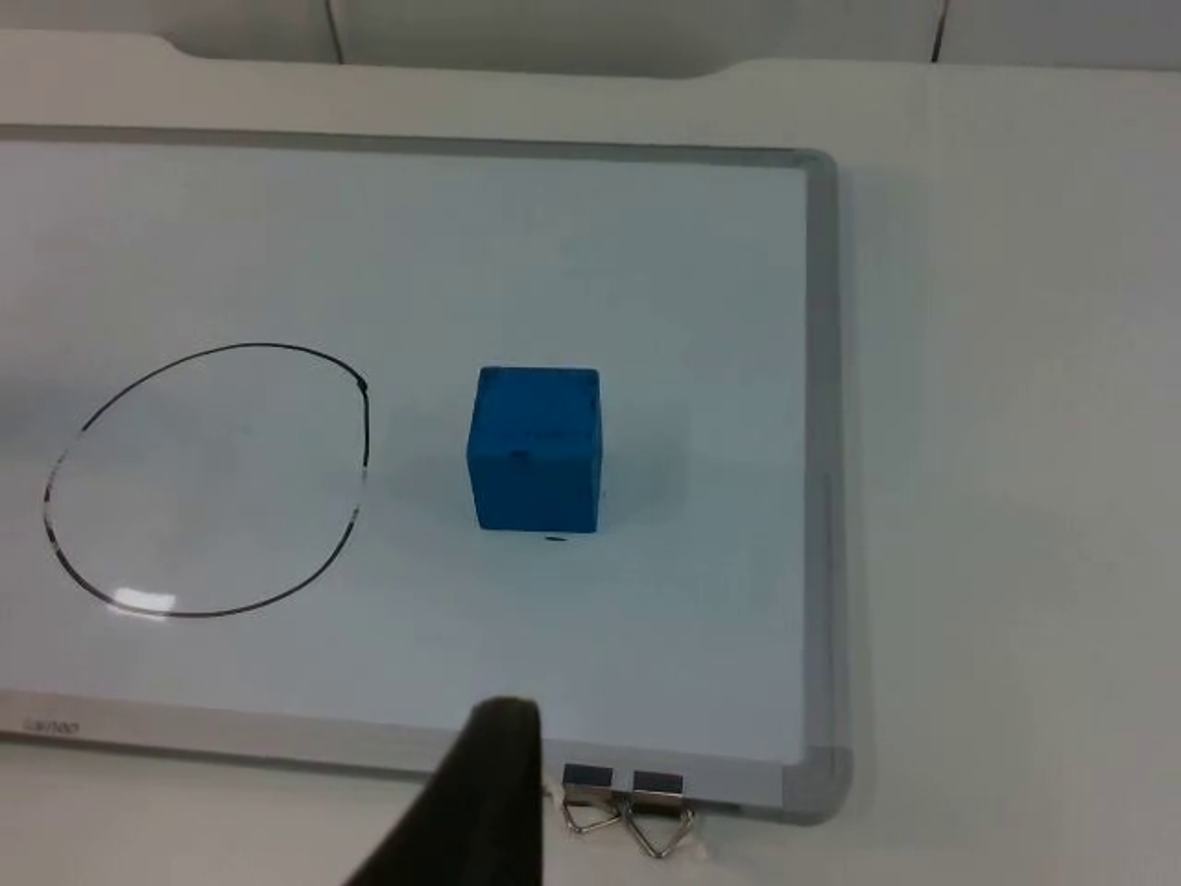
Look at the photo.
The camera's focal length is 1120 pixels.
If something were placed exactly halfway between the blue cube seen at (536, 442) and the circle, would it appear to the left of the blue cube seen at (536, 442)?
yes
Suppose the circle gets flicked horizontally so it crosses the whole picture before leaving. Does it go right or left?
right
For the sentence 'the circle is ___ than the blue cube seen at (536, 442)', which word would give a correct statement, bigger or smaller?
bigger
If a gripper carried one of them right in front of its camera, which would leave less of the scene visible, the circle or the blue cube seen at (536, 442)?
the circle
